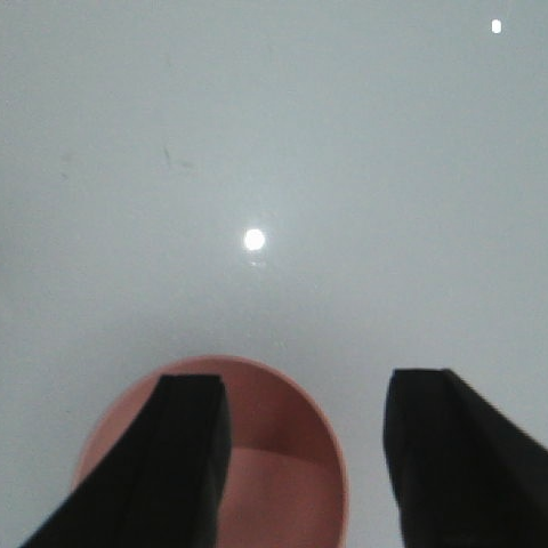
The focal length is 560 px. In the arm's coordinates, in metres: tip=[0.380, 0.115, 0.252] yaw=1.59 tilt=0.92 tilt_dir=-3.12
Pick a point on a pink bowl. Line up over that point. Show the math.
Pink bowl: pixel (275, 458)
Where the gripper would land: (311, 532)
Offset right in the picture ≈ -0.018 m
Offset up in the picture ≈ 0.039 m
Picture right, in the arm's axes = (cos(yaw), sin(yaw)) = (cos(1.59), sin(1.59)) = (-0.019, 1.000)
Picture up, in the arm's axes = (-sin(yaw), cos(yaw)) = (-1.000, -0.019)
Move = offset right · picture right + offset up · picture up = -0.018 · (-0.019, 1.000) + 0.039 · (-1.000, -0.019) = (-0.039, -0.019) m
New position = tip + move = (0.380, 0.115) + (-0.039, -0.019) = (0.341, 0.096) m
Length of the move = √((-0.039)² + (-0.019)²) = 0.043 m
Lined up to begin with (within 0.02 m)? 0.043 ≥ 0.02, so no
